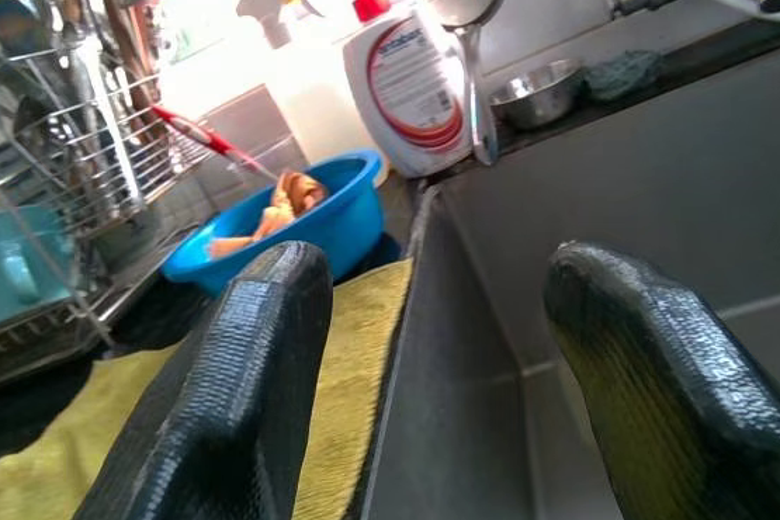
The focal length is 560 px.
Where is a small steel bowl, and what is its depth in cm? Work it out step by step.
Position in the image: (538, 96)
Edge pixels: (496, 115), (582, 79)
Size in the image = sqrt((582 - 496)^2 + (115 - 79)^2) = 93 px
Physical size ≈ 7.4 cm
Depth = focal length * physical size / size in the image = 560 * 7.4 / 93 = 44.6 cm
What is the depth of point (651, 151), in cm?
45.3
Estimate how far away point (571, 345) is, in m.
0.095
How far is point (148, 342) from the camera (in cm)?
42.9
